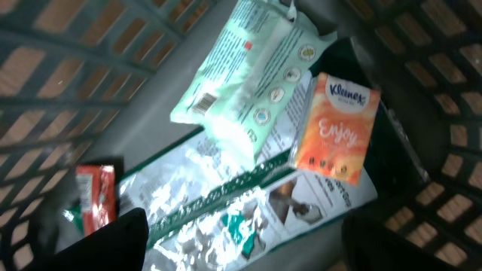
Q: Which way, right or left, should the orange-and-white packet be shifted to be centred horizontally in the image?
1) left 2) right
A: 1)
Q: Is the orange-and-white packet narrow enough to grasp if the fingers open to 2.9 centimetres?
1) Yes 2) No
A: 2)
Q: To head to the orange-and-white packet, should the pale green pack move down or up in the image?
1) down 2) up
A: 1)
